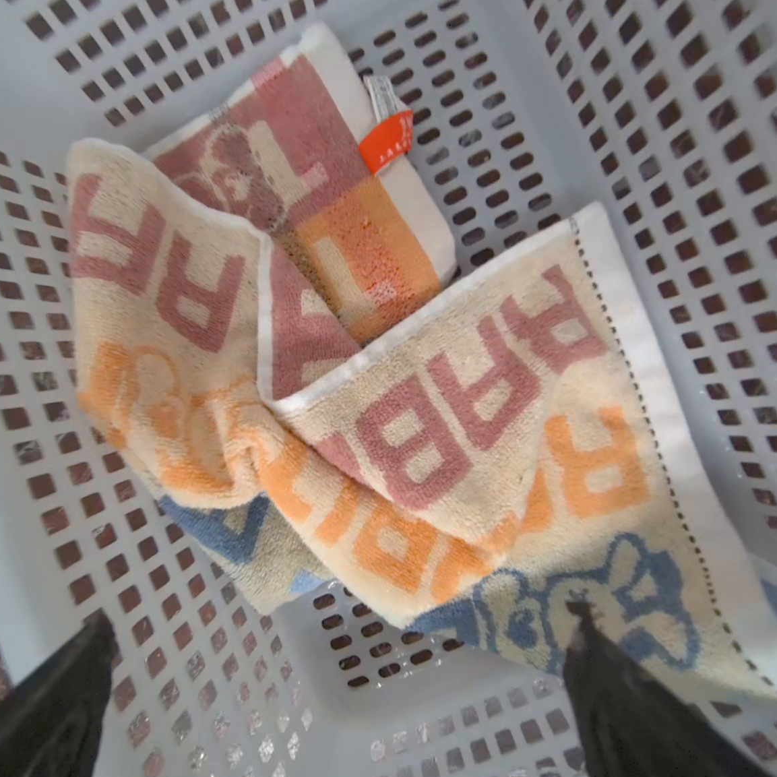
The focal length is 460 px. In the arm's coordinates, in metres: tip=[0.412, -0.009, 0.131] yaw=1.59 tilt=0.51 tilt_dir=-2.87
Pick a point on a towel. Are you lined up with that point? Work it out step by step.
Towel: at (472, 459)
Spot straight below the gripper: (355, 535)
Gap right in the image ≈ 0.045 m
Gap up in the image ≈ 0.026 m
Image right, in the arm's axes = (cos(yaw), sin(yaw)) = (cos(1.59), sin(1.59)) = (-0.019, 1.000)
Image up, in the arm's axes = (-sin(yaw), cos(yaw)) = (-1.000, -0.019)
Move = gap right × image right + gap up × image up = 0.045 × (-0.019, 1.000) + 0.026 × (-1.000, -0.019) = (-0.027, 0.045) m
Target = tip + move = (0.412, -0.009) + (-0.027, 0.045) = (0.385, 0.036) m
Length of the move = √((-0.027)² + 0.045²) = 0.052 m
Lined up (within 0.02 m)? 0.052 ≥ 0.02, so no
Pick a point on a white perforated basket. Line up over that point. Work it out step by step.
White perforated basket: at (764, 116)
Spot straight below the gripper: (355, 535)
Gap right in the image ≈ 0.121 m
Gap up in the image ≈ 0.124 m
Image right, in the arm's axes = (cos(yaw), sin(yaw)) = (cos(1.59), sin(1.59)) = (-0.019, 1.000)
Image up, in the arm's axes = (-sin(yaw), cos(yaw)) = (-1.000, -0.019)
Move = gap right × image right + gap up × image up = 0.121 × (-0.019, 1.000) + 0.124 × (-1.000, -0.019) = (-0.126, 0.119) m
Target = tip + move = (0.412, -0.009) + (-0.126, 0.119) = (0.286, 0.110) m
Length of the move = √((-0.126)² + 0.119²) = 0.173 m
Lined up before the move (within 0.02 m)? 0.173 ≥ 0.02, so no
